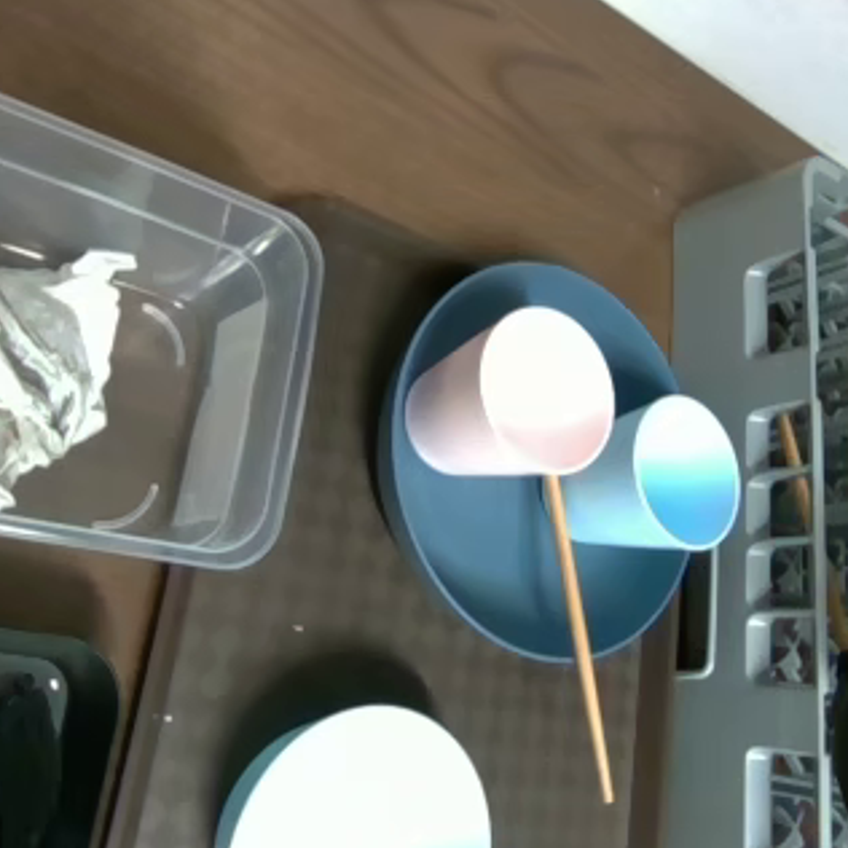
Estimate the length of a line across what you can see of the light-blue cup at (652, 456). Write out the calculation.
True size ≈ 6.9 cm
Edges: (652, 403), (652, 546)
Size in pixels = 546 − 403 = 143 px
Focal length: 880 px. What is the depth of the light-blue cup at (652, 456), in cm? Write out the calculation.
Distance = focal length × true size ÷ size in pixels = 880 × 6.9 ÷ 143 = 42.5 cm
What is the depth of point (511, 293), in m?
0.461
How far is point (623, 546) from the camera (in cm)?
48.8
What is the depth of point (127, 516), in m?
0.363
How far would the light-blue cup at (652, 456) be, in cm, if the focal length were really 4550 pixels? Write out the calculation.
Distance = focal length × true size ÷ size in pixels = 4550 × 6.9 ÷ 143 = 219.5 cm
